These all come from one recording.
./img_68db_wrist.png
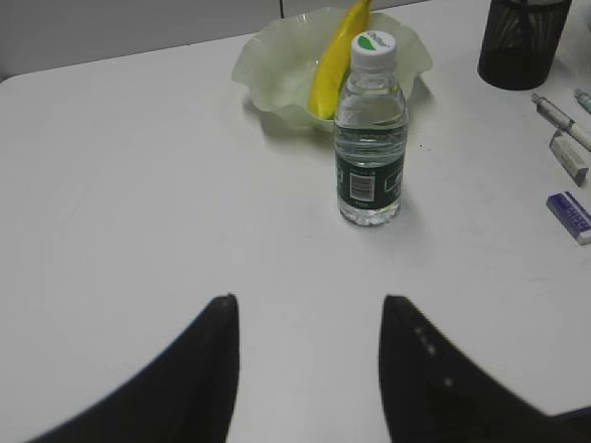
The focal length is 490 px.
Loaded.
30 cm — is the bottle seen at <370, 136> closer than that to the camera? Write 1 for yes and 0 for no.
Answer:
0
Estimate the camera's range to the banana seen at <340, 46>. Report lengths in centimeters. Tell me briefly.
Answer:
56.0 cm.
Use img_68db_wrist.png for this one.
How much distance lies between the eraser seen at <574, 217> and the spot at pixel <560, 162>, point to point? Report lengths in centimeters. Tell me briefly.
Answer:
Roughly 8.2 cm in a straight line.
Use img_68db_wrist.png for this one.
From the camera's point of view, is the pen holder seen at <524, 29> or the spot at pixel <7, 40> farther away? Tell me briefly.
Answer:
The spot at pixel <7, 40>, by depth.
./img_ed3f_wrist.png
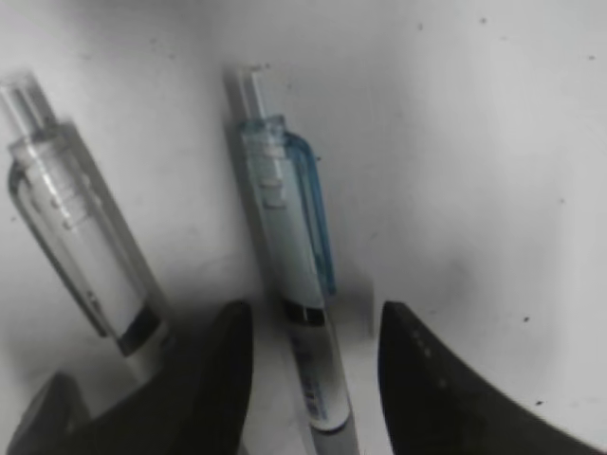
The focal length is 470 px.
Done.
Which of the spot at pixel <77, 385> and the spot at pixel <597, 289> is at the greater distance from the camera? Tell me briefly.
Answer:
the spot at pixel <597, 289>
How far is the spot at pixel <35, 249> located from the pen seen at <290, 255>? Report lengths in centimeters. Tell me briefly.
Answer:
Approximately 6.0 cm.
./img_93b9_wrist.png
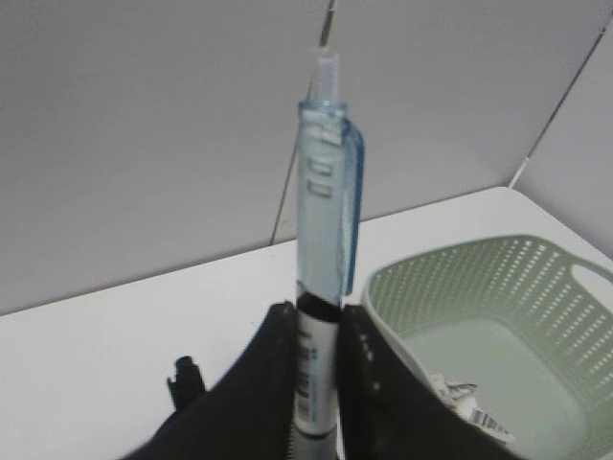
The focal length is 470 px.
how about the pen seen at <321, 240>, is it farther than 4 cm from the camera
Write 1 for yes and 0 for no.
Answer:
1
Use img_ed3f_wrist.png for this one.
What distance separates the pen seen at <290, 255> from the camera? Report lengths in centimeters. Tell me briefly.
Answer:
Roughly 11.7 cm from the viewpoint.
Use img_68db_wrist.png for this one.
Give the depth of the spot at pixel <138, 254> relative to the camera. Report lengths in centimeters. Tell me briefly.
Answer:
Roughly 45.6 cm from the viewpoint.
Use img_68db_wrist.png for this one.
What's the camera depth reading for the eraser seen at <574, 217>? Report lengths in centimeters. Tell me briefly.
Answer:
About 42.5 cm.
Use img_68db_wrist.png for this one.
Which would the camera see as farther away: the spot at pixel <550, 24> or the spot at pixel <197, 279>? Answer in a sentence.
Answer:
It's the spot at pixel <550, 24>.
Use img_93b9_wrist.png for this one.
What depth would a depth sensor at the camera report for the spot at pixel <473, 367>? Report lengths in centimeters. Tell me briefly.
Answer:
38.8 cm.
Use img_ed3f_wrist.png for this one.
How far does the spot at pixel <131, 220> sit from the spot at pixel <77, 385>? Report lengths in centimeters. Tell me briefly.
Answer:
About 4.8 cm apart.
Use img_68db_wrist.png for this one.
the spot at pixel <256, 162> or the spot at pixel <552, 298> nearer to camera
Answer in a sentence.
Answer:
Pretty sure it's the spot at pixel <552, 298>.
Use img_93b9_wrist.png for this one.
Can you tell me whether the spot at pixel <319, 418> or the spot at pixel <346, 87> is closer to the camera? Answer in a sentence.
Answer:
The spot at pixel <319, 418> is closer to the camera.
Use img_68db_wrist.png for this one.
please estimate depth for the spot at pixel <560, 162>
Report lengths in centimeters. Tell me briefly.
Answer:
Approximately 48.3 cm.
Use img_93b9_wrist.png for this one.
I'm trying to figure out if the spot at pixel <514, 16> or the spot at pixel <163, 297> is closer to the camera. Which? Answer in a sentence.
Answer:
The spot at pixel <163, 297> is in front.
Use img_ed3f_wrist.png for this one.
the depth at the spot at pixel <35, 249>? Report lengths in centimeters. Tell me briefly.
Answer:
Around 11.0 cm.
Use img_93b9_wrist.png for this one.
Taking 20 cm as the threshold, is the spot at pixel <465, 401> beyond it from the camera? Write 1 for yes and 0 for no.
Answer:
1
